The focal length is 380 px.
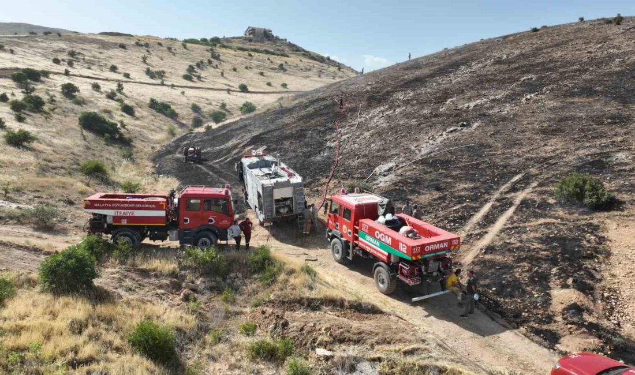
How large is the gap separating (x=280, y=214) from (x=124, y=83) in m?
57.1

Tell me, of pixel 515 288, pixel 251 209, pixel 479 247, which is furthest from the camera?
pixel 251 209

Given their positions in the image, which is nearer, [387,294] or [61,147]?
[387,294]

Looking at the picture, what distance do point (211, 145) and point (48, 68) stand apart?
37527 millimetres

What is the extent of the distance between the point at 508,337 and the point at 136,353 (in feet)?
34.0

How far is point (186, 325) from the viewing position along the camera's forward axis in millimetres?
10805

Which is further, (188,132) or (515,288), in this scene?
(188,132)

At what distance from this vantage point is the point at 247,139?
38.6 meters

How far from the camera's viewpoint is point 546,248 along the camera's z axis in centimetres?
1457

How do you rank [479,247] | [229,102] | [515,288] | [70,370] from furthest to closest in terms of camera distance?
[229,102], [479,247], [515,288], [70,370]

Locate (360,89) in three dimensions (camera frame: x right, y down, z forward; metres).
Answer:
(5.07, -11.61, 44.31)

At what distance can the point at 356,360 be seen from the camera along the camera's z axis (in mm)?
9977

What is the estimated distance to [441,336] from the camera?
1146 centimetres

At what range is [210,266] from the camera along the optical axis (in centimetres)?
1446

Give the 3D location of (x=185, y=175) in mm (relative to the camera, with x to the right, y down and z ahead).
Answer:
(-11161, -1050, 31797)

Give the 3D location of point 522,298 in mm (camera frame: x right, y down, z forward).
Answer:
(6946, 3761, 12719)

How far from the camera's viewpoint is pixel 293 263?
15.0m

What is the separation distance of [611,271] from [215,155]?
3288cm

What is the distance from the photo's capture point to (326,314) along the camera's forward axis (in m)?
12.0

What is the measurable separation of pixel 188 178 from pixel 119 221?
48.3ft

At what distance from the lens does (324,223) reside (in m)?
21.7

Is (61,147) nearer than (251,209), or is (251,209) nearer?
(251,209)

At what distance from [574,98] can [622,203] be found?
14.1 meters
